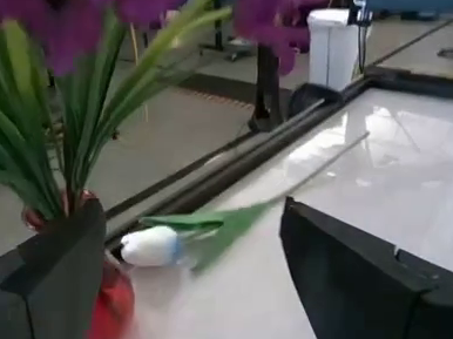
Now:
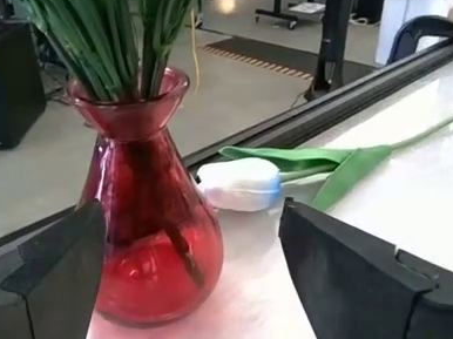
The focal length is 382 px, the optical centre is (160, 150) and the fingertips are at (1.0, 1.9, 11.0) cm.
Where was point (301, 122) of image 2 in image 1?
[219, 177]
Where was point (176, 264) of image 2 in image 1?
[103, 310]
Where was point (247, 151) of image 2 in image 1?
[160, 220]
